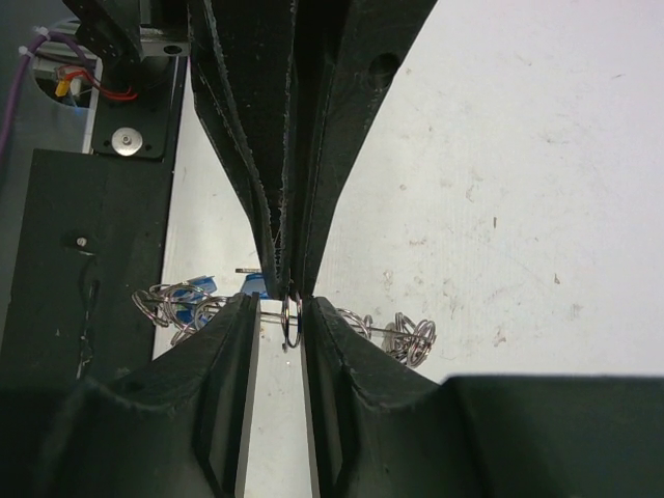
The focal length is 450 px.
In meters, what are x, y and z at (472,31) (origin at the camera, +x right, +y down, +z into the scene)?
(0.164, -0.256, 0.545)

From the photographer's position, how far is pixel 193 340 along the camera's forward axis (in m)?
0.10

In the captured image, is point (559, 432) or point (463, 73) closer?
point (559, 432)

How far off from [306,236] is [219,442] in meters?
0.07

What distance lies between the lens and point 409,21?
3.94 inches

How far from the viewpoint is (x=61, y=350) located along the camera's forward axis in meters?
0.38

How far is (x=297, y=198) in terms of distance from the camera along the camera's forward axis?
12.9 cm

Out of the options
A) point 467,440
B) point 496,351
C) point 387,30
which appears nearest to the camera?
point 467,440

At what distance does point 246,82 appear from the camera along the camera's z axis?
99 millimetres

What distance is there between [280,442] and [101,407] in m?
0.43

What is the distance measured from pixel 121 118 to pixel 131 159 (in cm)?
4.2

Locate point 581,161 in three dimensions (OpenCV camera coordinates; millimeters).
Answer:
(288, -102, 550)

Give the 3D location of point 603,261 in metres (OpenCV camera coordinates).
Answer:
(0.303, 0.015, 0.535)

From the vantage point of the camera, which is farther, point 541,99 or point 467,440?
point 541,99

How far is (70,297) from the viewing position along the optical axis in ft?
1.28

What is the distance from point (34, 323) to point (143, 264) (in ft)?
0.36

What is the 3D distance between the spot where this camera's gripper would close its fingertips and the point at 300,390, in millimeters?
309

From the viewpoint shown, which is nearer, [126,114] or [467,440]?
[467,440]

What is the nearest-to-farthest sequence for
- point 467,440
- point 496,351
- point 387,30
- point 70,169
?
1. point 467,440
2. point 387,30
3. point 70,169
4. point 496,351

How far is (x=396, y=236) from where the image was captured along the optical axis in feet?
1.58

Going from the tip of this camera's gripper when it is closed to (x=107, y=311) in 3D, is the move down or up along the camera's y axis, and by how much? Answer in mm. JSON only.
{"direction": "down", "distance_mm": 40}

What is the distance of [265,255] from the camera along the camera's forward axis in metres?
0.14

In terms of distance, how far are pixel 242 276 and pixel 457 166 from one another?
265 millimetres

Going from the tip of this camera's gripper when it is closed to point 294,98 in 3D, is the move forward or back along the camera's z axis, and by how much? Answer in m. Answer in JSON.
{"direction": "back", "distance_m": 0.036}

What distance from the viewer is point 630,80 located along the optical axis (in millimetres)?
587

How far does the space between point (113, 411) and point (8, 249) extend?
454mm

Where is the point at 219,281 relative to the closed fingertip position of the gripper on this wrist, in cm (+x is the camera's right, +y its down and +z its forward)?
(-9.2, 1.4, 28.3)
